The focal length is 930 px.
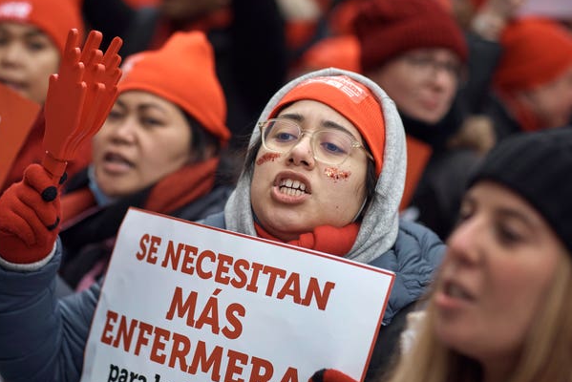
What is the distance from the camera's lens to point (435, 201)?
13.5ft

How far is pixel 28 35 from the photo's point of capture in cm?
407

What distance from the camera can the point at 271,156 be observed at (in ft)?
8.46

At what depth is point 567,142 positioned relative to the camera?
174 centimetres

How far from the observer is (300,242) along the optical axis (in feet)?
7.92

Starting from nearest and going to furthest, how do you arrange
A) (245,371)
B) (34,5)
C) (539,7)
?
(245,371) → (34,5) → (539,7)

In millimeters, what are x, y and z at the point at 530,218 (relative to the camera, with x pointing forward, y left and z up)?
(1690, -444, -49)

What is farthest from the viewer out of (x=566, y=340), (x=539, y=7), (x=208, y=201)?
(x=539, y=7)

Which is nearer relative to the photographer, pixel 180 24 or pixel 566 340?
pixel 566 340

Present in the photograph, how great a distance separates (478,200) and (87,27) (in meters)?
3.03

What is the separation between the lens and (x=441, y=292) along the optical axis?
6.05ft

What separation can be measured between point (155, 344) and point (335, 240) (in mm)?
547

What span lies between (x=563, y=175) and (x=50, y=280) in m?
1.45

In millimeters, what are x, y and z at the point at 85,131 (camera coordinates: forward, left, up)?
(2348, 507, 151)

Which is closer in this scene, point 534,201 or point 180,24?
point 534,201

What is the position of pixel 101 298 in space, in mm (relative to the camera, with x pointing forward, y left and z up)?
(2612, 519, -302)

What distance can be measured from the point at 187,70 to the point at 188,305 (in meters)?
1.40

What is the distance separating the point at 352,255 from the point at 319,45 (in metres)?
3.64

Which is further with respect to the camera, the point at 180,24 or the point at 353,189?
the point at 180,24

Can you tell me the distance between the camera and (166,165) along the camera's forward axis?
3500mm

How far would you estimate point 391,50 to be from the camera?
4.42 meters

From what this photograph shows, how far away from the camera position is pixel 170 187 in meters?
3.29

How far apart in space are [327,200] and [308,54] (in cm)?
333
